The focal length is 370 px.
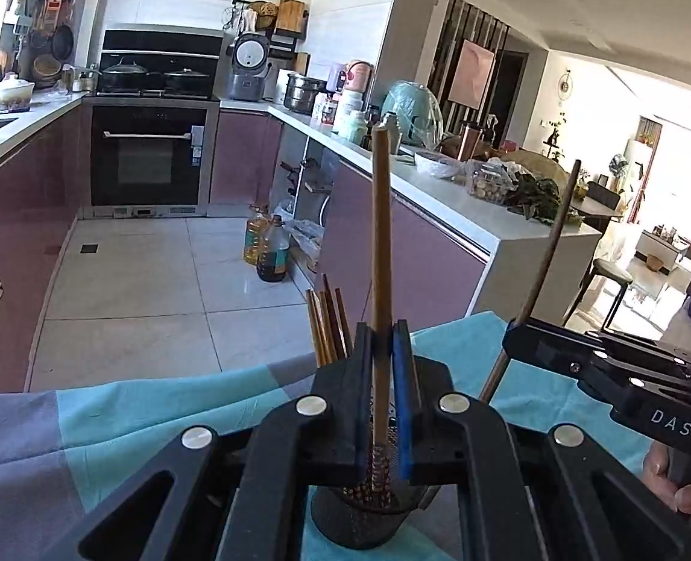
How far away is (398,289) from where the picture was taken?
1091 millimetres

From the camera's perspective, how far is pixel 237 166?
225.9cm

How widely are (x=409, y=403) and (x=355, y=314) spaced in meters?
1.286

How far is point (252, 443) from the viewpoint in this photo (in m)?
0.069

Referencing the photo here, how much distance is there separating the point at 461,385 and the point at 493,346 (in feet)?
0.408

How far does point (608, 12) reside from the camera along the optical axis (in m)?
1.812

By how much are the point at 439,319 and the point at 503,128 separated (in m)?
3.869

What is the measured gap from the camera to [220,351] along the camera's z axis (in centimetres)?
141.4

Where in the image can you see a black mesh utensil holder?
(360, 518)

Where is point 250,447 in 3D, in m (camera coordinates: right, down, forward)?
(-0.020, 0.034, 0.068)

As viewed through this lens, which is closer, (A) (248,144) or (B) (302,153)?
(B) (302,153)

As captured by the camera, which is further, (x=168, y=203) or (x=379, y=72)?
(x=168, y=203)

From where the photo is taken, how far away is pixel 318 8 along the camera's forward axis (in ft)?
7.034

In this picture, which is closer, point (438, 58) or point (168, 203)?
point (168, 203)

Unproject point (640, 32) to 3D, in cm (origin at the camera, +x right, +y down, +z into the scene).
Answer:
(250.0, -205.3, 183.8)

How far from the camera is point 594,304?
2715 millimetres

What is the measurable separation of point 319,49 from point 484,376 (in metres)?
2.430

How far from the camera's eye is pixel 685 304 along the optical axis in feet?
7.913
